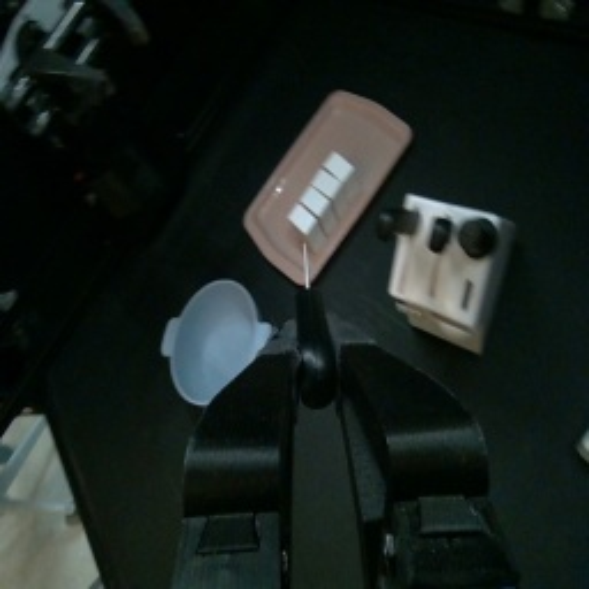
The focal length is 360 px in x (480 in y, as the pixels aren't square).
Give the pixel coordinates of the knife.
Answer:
[307,295]

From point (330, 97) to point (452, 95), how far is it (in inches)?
7.06

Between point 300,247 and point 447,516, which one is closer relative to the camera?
point 447,516

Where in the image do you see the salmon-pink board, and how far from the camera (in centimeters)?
(330, 173), 45.4 centimeters

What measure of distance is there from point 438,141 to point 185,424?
1.360 feet

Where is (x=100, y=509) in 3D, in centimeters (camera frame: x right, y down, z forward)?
(-25.4, 21.0, 46.3)

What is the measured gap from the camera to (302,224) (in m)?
0.448

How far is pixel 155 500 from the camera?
0.437 metres

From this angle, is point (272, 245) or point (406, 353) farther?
point (272, 245)

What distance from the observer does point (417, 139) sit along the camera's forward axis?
1.512 ft

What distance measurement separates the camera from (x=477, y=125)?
1.418 feet

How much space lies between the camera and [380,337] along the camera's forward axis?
15.50 inches

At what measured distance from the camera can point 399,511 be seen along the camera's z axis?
72 mm

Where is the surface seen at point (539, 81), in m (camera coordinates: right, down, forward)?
(0.285, -0.186, 0.418)

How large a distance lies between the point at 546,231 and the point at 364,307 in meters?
0.190

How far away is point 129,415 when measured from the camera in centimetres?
49.8

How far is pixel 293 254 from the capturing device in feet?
1.576

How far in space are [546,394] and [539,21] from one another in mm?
350

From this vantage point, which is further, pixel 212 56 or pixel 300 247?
pixel 212 56
